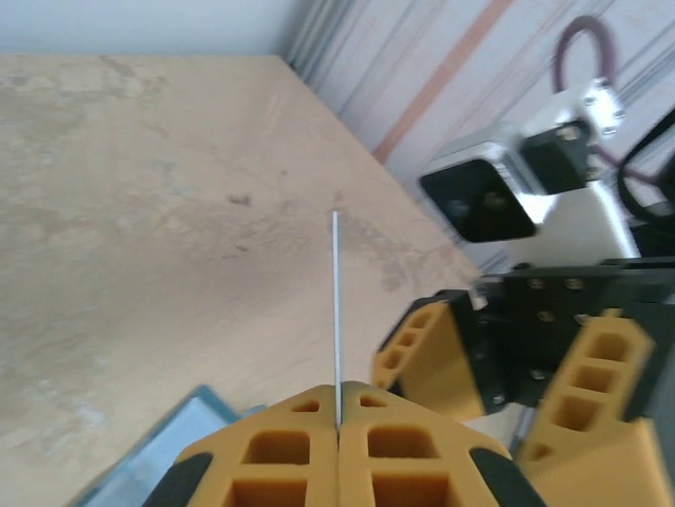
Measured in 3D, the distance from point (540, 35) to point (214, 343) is 0.614m.
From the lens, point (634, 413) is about 0.100m away.
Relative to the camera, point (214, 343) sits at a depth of 0.377m.
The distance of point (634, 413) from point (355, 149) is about 0.656m.
